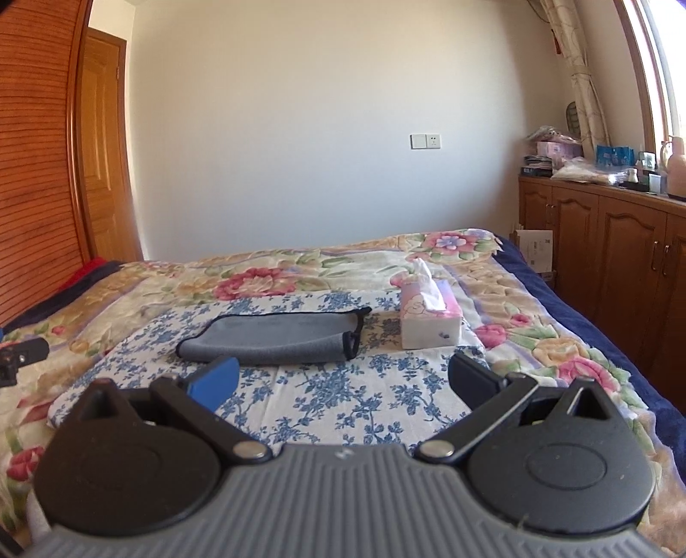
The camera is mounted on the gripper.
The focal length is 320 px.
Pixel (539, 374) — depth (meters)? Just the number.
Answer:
0.371
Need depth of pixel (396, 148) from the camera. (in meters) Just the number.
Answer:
1.568
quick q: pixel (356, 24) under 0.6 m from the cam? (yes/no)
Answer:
No.
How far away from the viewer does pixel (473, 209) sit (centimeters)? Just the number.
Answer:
164.7
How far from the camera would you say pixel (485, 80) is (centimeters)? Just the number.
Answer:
138.5
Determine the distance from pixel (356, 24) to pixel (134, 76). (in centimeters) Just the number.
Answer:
144.9
